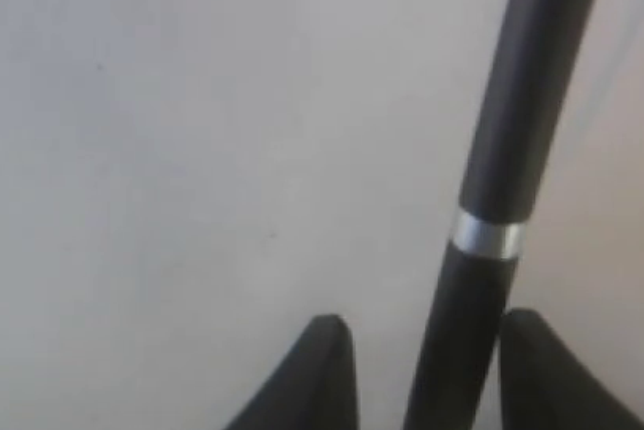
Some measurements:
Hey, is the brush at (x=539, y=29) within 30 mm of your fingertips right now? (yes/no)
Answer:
no
